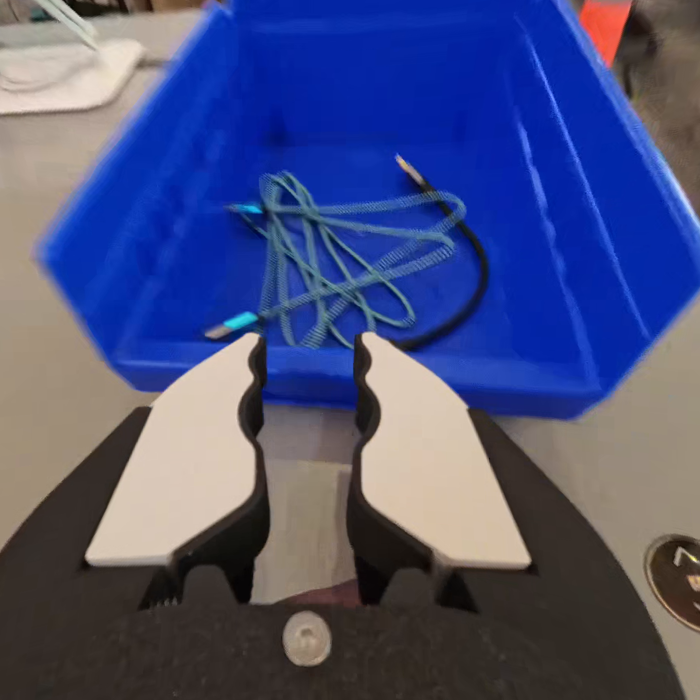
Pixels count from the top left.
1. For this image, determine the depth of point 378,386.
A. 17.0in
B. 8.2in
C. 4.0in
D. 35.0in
C
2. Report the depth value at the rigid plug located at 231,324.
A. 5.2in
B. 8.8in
B
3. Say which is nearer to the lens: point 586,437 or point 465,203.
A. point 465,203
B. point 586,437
B
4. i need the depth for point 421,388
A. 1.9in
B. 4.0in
B
